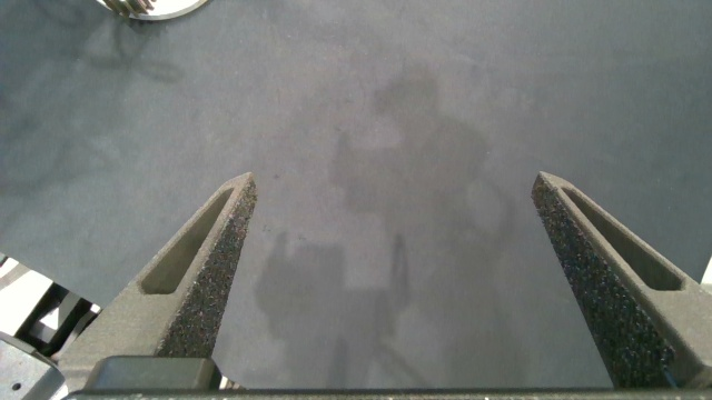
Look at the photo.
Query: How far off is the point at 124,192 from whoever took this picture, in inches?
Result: 12.0
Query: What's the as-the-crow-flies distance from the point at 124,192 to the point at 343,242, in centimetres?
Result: 19.1
